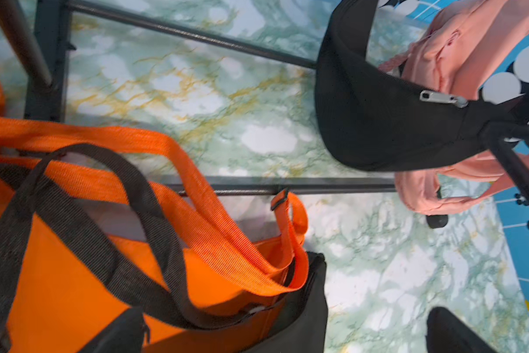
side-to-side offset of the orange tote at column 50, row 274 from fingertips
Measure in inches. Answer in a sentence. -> Taken left-right from the claw, the orange tote at column 50, row 274 is located 6.9 in left.
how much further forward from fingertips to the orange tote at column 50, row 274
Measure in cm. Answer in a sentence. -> Looking down the gripper's axis, the fingertips are behind the orange tote at column 50, row 274 by 9.9 cm.
